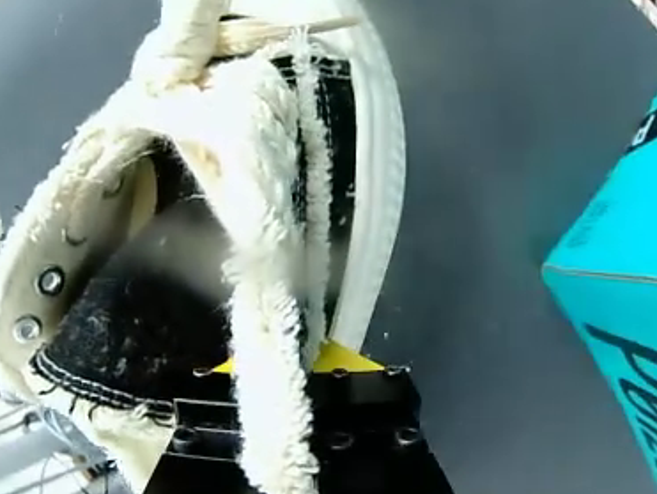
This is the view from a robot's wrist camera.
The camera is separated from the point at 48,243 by 7.8 centimetres.
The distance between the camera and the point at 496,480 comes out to 25.2 centimetres.
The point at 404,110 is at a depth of 25.8 centimetres.
